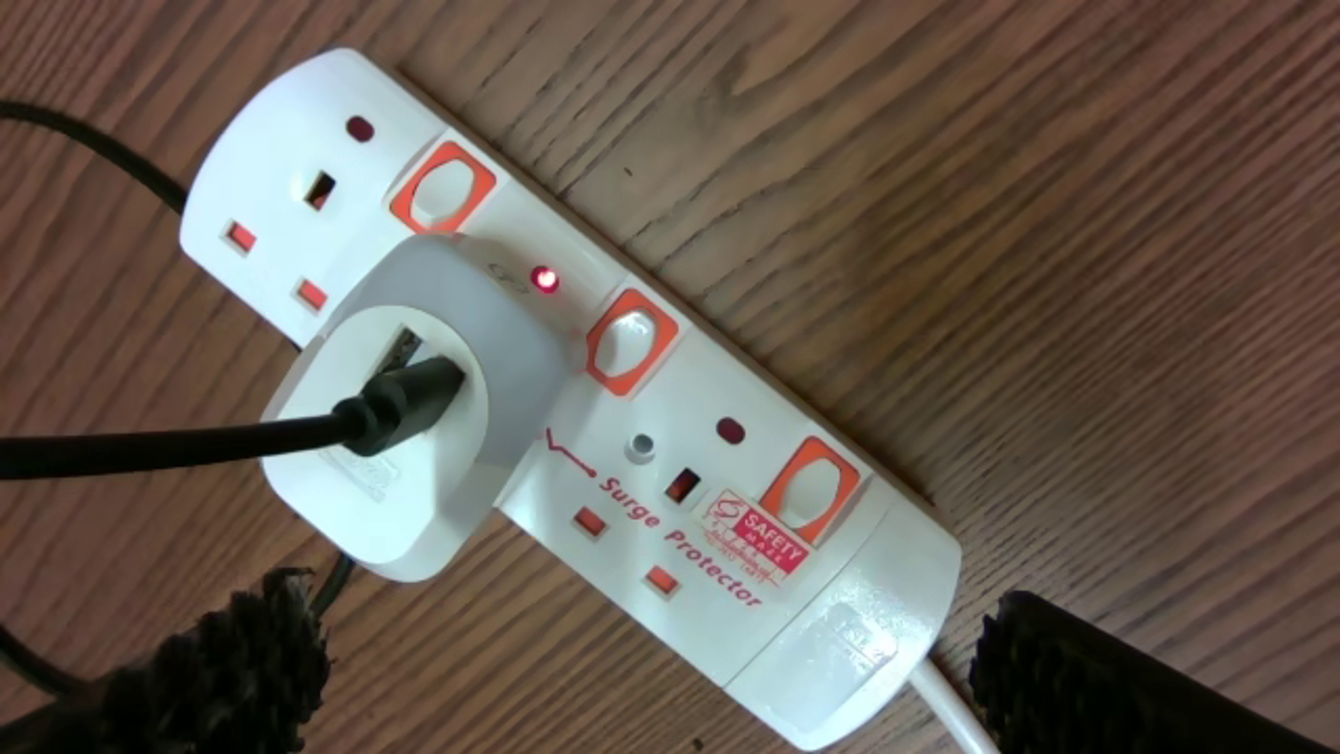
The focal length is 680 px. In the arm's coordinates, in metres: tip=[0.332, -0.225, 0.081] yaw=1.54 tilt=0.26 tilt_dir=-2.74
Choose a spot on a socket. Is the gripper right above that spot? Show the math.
Socket: at (694, 482)
Where the gripper would land: (695, 476)
Error right in the image ~ 0.000 m
Error up in the image ~ -0.002 m
Image right, in the arm's axes = (cos(yaw), sin(yaw)) = (cos(1.54), sin(1.54)) = (0.031, 1.000)
Image up, in the arm's axes = (-sin(yaw), cos(yaw)) = (-1.000, 0.031)
Move = error right * image right + error up * image up = 0.000 * (0.031, 1.000) + (-0.002) * (-1.000, 0.031) = (0.002, 0.000) m
Goal = tip + move = (0.332, -0.225) + (0.002, 0.000) = (0.334, -0.225) m
Distance to move = sqrt(0.002**2 + 0.000**2) = 0.002 m
Lined up (within 0.02 m)? 0.002 < 0.02, so yes
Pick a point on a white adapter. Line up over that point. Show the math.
White adapter: at (430, 499)
Where the gripper would land: (695, 476)
Error right in the image ~ -0.048 m
Error up in the image ~ 0.005 m, ignoring height (the point only appears below the landing spot because of the viewpoint)
Image right, in the arm's axes = (cos(yaw), sin(yaw)) = (cos(1.54), sin(1.54)) = (0.031, 1.000)
Image up, in the arm's axes = (-sin(yaw), cos(yaw)) = (-1.000, 0.031)
Move = error right * image right + error up * image up = -0.048 * (0.031, 1.000) + 0.005 * (-1.000, 0.031) = (-0.006, -0.048) m
Goal = tip + move = (0.332, -0.225) + (-0.006, -0.048) = (0.326, -0.273) m
Distance to move = sqrt((-0.006)**2 + (-0.048)**2) = 0.048 m
Lined up already (within 0.02 m)? 0.048 >= 0.02, so no
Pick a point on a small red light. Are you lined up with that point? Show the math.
Small red light: at (545, 277)
Where the gripper would land: (695, 476)
Error right in the image ~ -0.034 m
Error up in the image ~ 0.044 m
Image right, in the arm's axes = (cos(yaw), sin(yaw)) = (cos(1.54), sin(1.54)) = (0.031, 1.000)
Image up, in the arm's axes = (-sin(yaw), cos(yaw)) = (-1.000, 0.031)
Move = error right * image right + error up * image up = -0.034 * (0.031, 1.000) + 0.044 * (-1.000, 0.031) = (-0.045, -0.033) m
Goal = tip + move = (0.332, -0.225) + (-0.045, -0.033) = (0.287, -0.258) m
Distance to move = sqrt((-0.045)**2 + (-0.033)**2) = 0.056 m
Lined up (within 0.02 m)? 0.056 >= 0.02, so no
